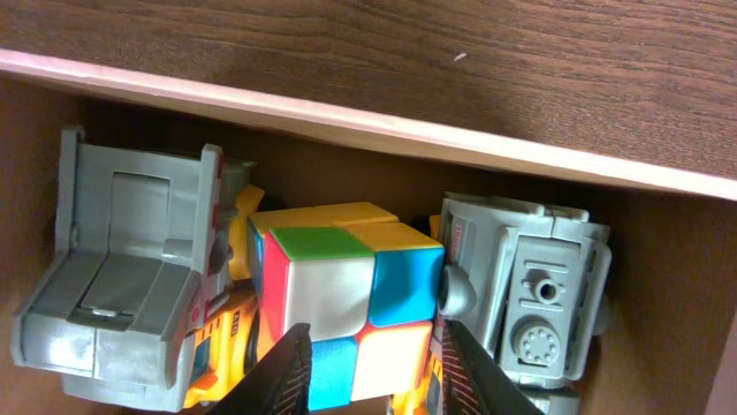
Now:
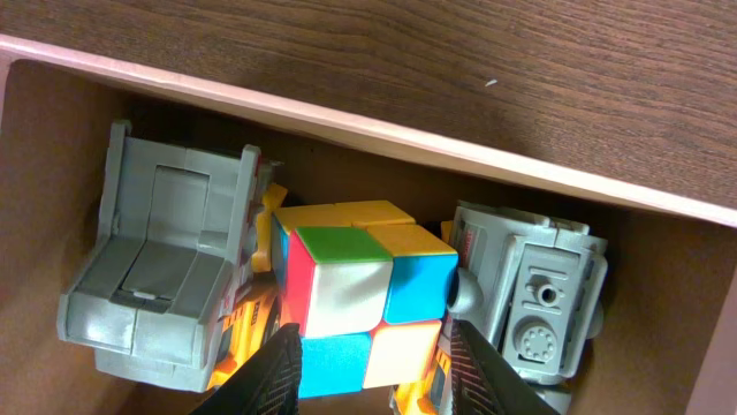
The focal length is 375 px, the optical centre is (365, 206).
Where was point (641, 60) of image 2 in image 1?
[621, 19]
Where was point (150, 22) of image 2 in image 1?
[99, 21]
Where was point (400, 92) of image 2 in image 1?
[363, 74]
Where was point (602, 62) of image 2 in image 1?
[578, 25]
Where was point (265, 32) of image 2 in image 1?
[218, 23]
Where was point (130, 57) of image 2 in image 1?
[82, 59]
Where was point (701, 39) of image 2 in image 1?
out of view
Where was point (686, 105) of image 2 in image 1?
[674, 64]
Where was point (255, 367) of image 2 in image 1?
on the gripper
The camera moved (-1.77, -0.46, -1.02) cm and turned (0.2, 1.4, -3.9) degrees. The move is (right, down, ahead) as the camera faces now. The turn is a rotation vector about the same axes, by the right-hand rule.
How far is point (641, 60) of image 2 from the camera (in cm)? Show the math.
In image 1: (621, 19)
Lens distortion: small
With the camera's turn undone = (621, 19) rotated by (-0.2, -1.4, 3.9) degrees = (619, 41)
Parallax in x = 619 - 641 = -22 px
Pixels from centre = 619 - 365 = 254 px
Depth = (focal length * move right - pixels from centre * move ahead) / parallax = (375 * (-1.77) - 254 * (-1.02)) / (-22) = (-663.75 - (-259.08)) / (-22) = -404.67 / (-22) = 18.4 cm
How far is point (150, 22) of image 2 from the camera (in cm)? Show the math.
In image 1: (99, 21)
Lens distortion: small
With the camera's turn undone = (99, 21) rotated by (-0.2, -1.4, 3.9) degrees = (99, 1)
Parallax in x = 99 - 150 = -51 px
Pixels from centre = 99 - 365 = -266 px
Depth = (focal length * move right - pixels from centre * move ahead) / parallax = (375 * (-1.77) - (-266) * (-1.02)) / (-51) = (-663.75 - 271.32) / (-51) = -935.07 / (-51) = 18.3 cm
